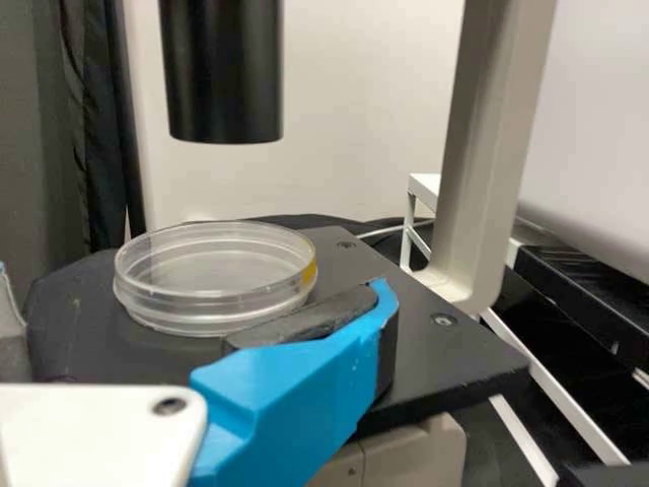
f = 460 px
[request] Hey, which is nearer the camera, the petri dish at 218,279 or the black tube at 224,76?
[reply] That's the black tube.
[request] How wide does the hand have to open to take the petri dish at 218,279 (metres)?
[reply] Roughly 0.090 metres.
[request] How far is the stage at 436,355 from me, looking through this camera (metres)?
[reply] Approximately 0.183 metres.
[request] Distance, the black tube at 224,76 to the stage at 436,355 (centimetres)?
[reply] ~13.2 centimetres
